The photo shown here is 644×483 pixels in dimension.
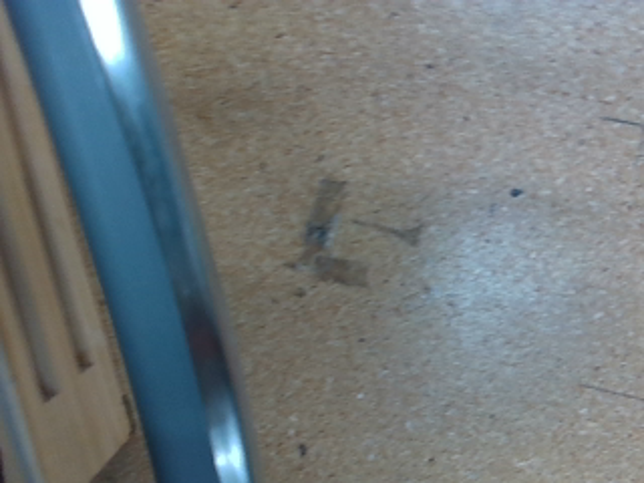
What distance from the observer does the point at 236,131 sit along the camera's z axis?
0.836 feet

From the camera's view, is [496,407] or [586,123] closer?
[586,123]

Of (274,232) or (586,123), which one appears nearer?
(586,123)

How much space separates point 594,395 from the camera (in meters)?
0.257

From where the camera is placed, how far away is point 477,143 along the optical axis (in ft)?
0.787

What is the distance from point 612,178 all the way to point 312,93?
119mm

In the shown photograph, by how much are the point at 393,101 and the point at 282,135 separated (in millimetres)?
47

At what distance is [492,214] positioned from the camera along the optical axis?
245mm

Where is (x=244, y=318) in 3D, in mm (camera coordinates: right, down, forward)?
(-39, 35, 275)

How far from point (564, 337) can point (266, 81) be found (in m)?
0.159

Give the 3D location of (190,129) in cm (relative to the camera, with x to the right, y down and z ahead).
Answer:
(-5.9, -4.6, 25.8)

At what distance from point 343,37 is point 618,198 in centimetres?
12.2

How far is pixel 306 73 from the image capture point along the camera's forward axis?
0.244 m

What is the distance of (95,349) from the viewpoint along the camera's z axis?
27.9 cm

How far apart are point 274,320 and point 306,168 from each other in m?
0.070

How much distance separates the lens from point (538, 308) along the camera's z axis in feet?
0.825

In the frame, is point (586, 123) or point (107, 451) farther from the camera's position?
point (107, 451)

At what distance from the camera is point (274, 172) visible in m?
0.256

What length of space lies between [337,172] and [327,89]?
33mm

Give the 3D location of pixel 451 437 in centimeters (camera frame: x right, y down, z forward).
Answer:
(5.3, 8.7, 27.2)

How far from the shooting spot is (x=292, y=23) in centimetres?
24.1
